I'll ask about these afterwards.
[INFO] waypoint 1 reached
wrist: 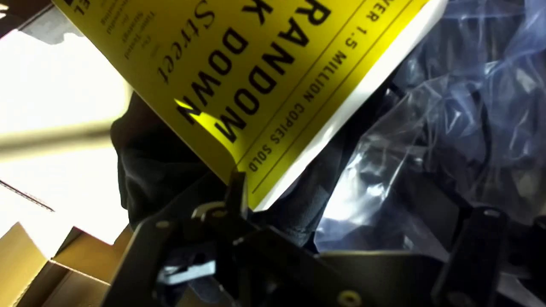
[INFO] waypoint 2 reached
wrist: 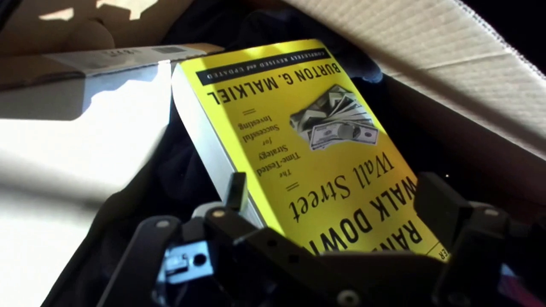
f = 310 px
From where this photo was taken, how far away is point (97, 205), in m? 0.20
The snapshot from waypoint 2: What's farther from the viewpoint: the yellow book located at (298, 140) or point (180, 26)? point (180, 26)
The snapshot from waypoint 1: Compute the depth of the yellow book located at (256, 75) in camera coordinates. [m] 0.15
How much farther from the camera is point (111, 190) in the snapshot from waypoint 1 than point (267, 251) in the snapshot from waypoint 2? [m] 0.19
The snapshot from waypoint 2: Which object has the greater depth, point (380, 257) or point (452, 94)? point (452, 94)
